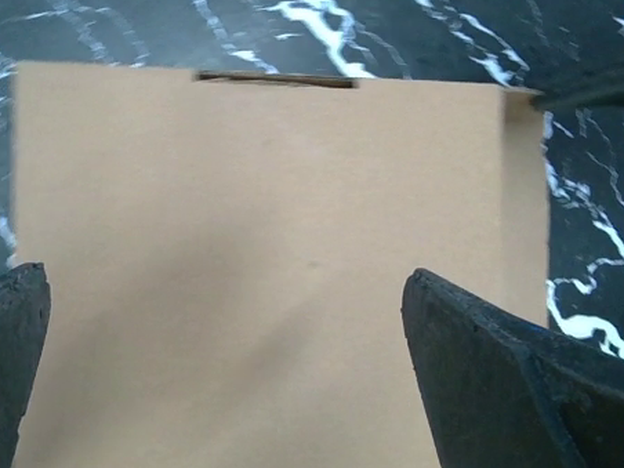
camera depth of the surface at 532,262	32.1cm.
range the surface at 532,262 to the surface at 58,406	23.9cm.
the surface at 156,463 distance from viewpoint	20.0cm.
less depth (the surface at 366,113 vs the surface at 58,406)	The surface at 58,406.
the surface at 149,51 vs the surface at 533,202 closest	The surface at 149,51.
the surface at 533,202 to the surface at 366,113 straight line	13.8cm.
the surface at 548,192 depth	32.5cm.
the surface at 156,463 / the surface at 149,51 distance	17.0cm.
